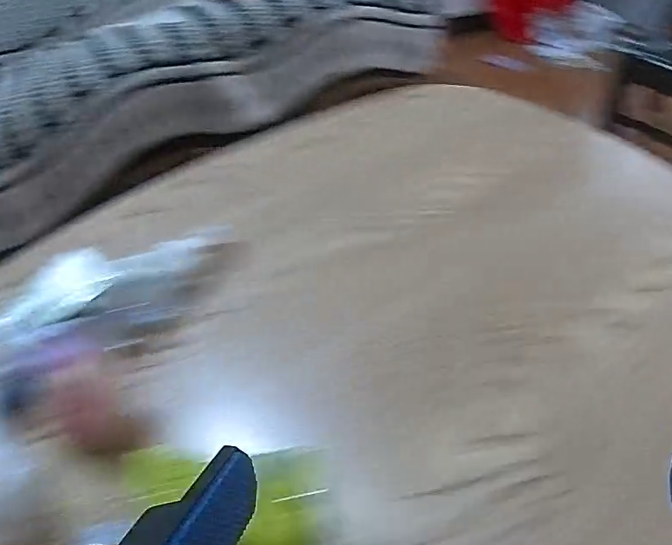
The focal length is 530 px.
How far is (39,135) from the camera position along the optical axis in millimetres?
727

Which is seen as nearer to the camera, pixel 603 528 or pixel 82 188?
pixel 603 528

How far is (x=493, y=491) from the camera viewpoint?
0.773 ft

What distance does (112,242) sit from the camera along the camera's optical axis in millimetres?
436

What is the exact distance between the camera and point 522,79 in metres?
1.67

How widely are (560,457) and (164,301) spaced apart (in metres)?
0.27

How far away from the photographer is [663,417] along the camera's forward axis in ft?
0.81

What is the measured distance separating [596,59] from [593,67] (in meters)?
0.11

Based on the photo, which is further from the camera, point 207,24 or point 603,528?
point 207,24

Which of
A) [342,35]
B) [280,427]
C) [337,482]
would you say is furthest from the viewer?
[342,35]

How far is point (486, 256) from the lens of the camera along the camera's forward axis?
1.189ft

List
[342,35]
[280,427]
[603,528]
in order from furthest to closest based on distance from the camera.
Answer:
[342,35]
[280,427]
[603,528]

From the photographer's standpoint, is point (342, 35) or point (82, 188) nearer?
point (82, 188)

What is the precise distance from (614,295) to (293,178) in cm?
28.4

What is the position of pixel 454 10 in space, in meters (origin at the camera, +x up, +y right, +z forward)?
(1.069, 0.432, 1.951)

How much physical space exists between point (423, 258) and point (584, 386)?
0.14 m

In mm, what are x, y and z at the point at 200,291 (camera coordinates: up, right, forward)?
(-13, -97, 373)

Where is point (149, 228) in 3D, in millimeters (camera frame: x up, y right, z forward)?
(39, -163, 443)

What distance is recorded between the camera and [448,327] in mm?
319

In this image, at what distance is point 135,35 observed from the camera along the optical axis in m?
0.83

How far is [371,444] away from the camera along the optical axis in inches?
10.48

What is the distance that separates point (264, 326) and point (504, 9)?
2.11 m

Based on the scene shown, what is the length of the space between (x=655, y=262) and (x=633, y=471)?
0.582 ft
